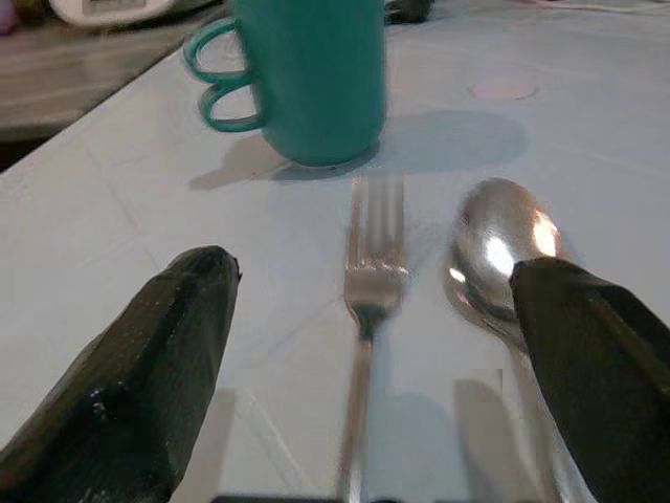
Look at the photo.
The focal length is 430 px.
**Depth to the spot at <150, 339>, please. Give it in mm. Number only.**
64

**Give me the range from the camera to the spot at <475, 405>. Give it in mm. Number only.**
120

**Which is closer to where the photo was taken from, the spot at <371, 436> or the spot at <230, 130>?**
spot at <371, 436>

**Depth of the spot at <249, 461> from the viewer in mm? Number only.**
116

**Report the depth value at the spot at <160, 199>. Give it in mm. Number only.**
240

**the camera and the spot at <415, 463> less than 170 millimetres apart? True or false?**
True

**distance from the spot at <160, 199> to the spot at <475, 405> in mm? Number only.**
196

